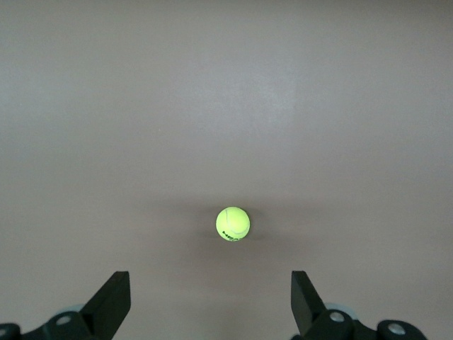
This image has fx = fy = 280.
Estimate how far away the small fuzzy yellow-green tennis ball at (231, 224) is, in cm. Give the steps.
Physical size ≈ 6.6 cm
Edges: (215, 224), (250, 224)
Size in pixels = 250 - 215 = 35 px
Depth = focal length × physical size / size in pixels = 280 × 6.6 / 35 = 52.8 cm
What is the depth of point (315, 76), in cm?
52.7
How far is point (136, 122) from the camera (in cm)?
56.5
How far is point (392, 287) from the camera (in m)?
0.566
